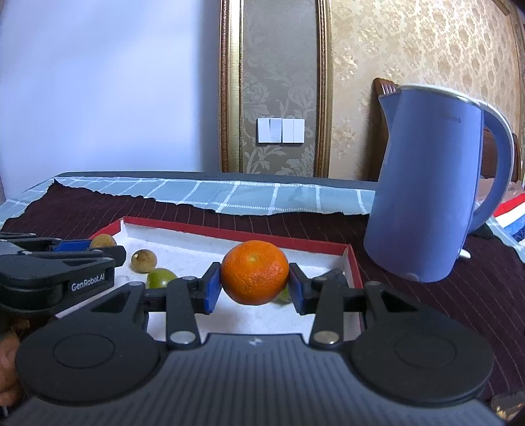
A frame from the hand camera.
Taking max over x of the image's centre point and the blue kettle, which would be picked, the object or the centre?
1. the object 2. the centre
=> 1
Would a robot be mistaken if it reported that the orange seen at (254, 269) appears right of the blue kettle in the camera image?
1. yes 2. no
=> 1
